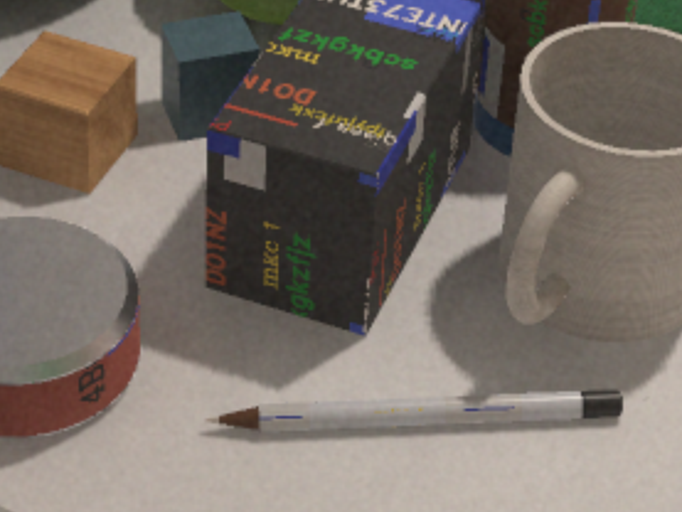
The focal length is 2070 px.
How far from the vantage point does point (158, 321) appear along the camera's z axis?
2.515ft

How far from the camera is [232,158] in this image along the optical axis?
2.407 ft

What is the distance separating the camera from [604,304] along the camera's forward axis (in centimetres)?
75.6

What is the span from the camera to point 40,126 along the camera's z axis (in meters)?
0.81

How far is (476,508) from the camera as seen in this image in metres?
0.71

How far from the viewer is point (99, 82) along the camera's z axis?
2.640 ft

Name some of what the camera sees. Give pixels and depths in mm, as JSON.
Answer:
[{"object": "mug", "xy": [616, 200], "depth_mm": 724}]
